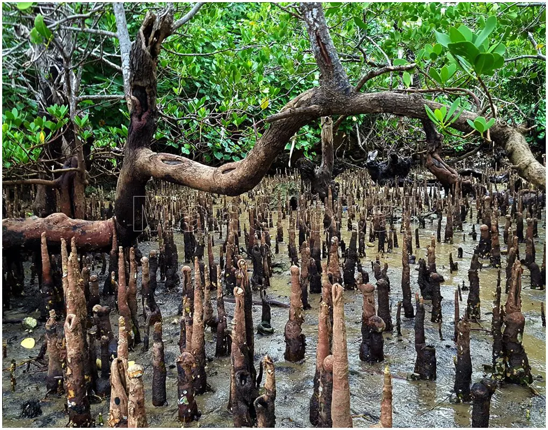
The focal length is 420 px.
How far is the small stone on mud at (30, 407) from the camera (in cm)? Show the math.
Opposite edges: (20, 412), (42, 412)
Real size ~ 11.7 cm
Size in the image = 42 - 20 = 22 px
Depth = focal length * real size / size in the image = 420 * 11.7 / 22 = 223.4 cm
